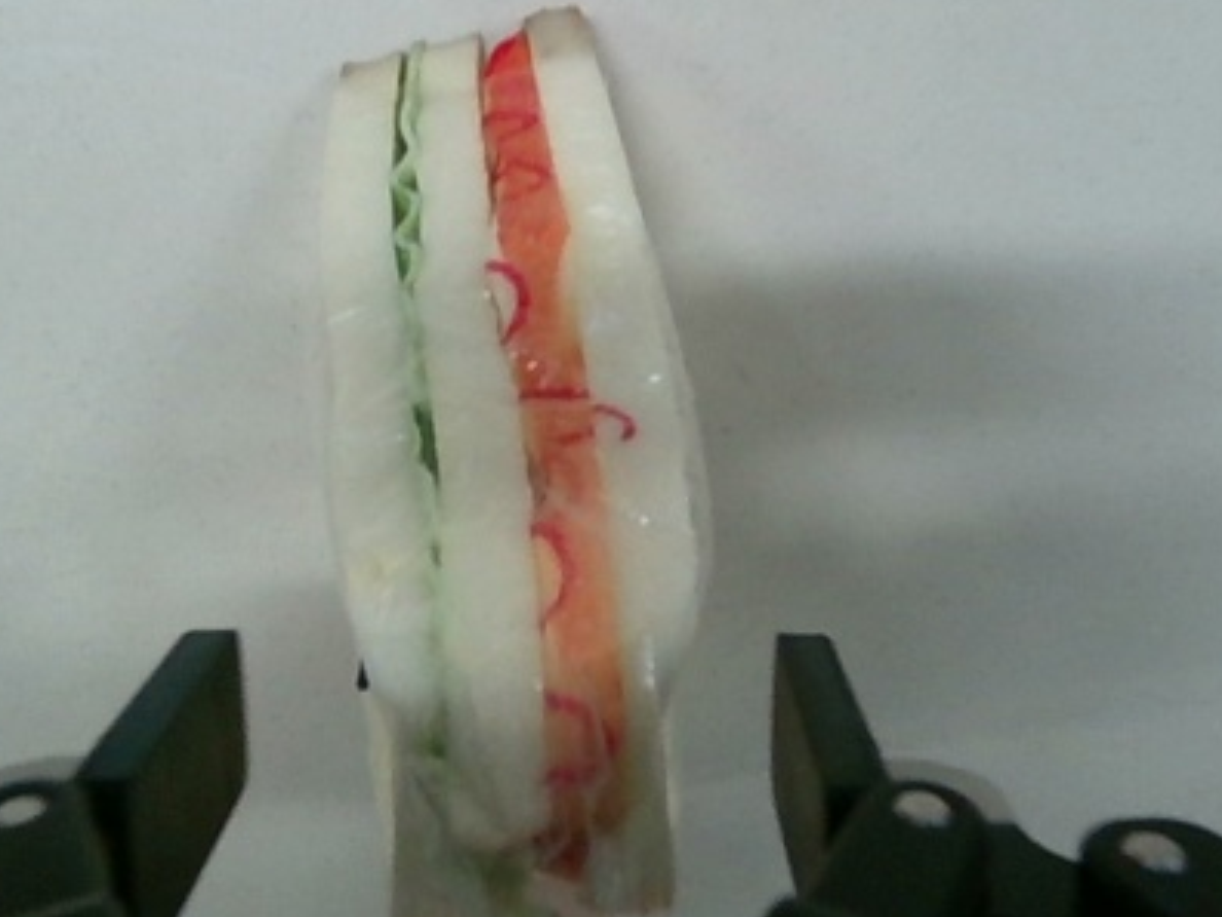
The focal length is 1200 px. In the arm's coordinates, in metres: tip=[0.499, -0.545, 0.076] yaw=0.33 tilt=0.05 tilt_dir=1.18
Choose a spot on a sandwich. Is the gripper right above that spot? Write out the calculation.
Sandwich: at (507, 523)
Going straight down, the gripper lands at: (515, 674)
Error right in the picture: about 0.000 m
Error up in the picture: about 0.023 m
Picture right, in the arm's axes = (cos(yaw), sin(yaw)) = (cos(0.33), sin(0.33)) = (0.946, 0.324)
Picture up, in the arm's axes = (-sin(yaw), cos(yaw)) = (-0.324, 0.946)
Move = error right * picture right + error up * picture up = 0.000 * (0.946, 0.324) + 0.023 * (-0.324, 0.946) = (-0.007, 0.022) m
Target = tip + move = (0.499, -0.545) + (-0.007, 0.022) = (0.492, -0.523) m
Distance to move = sqrt((-0.007)^2 + 0.022^2) = 0.023 m
Lined up (within 0.02 m)? 0.023 >= 0.02, so no
